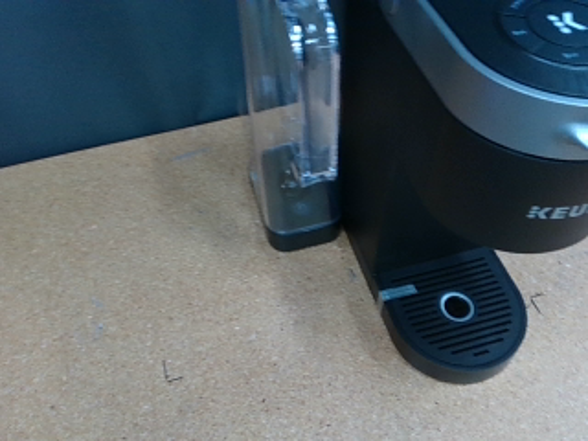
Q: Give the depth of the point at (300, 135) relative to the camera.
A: Depth: 388 mm.
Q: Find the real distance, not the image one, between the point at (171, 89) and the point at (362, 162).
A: Roughly 300 mm in a straight line.
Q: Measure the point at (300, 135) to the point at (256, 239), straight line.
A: Close to 210 mm.
